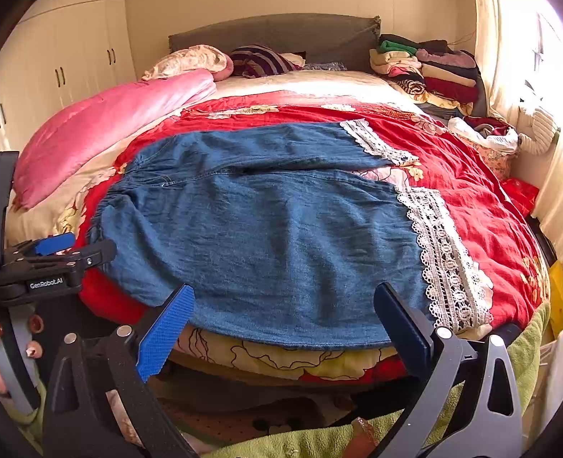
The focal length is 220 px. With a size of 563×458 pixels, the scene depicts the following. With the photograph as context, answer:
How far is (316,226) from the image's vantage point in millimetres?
231

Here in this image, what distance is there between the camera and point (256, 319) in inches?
7.00

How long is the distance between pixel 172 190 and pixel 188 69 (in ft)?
3.83

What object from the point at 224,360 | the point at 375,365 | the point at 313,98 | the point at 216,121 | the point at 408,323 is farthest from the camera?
the point at 313,98

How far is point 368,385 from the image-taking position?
0.512ft

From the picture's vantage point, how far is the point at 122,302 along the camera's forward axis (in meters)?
0.20

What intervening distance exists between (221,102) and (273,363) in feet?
2.46

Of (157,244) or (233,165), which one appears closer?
(157,244)

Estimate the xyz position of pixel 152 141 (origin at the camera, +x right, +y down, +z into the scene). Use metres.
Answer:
(-0.306, -0.205, 0.429)

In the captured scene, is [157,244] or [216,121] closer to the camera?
[157,244]

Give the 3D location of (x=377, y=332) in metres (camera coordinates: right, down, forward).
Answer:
(0.080, 0.087, 0.157)

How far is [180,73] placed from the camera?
910 millimetres

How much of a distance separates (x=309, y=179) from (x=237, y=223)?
0.353 feet

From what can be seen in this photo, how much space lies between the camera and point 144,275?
0.20 meters

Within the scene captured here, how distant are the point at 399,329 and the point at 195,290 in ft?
0.58

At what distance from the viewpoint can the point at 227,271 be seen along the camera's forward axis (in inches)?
8.03

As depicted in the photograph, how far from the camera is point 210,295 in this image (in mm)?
192

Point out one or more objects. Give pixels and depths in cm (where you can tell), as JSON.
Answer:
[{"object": "green towel", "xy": [318, 441]}, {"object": "grey headboard", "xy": [282, 35], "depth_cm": 143.5}]
